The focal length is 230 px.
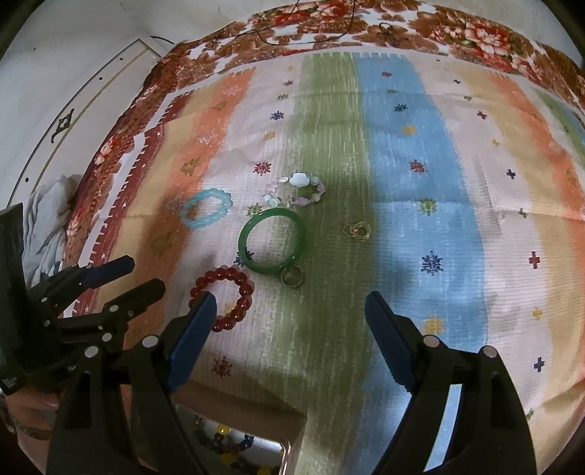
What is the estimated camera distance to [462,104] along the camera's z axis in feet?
0.804

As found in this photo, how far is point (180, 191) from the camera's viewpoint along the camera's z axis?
0.310 meters

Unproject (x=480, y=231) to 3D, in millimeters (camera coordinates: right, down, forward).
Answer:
(194, -6, 177)

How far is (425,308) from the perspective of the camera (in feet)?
0.557

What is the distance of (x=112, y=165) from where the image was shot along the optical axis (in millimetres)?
441

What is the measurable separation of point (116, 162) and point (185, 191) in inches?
13.83

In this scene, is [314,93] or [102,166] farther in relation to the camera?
[102,166]

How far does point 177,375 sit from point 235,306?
6.00 inches

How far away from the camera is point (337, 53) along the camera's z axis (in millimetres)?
378

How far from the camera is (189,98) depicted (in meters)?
0.467

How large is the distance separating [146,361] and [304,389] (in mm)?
153

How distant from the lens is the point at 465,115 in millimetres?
236

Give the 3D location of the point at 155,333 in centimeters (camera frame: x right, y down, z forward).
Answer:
(-16.3, 11.5, 21.9)

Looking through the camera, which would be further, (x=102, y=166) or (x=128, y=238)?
(x=102, y=166)

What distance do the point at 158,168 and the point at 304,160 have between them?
281mm

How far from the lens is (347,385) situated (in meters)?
0.160
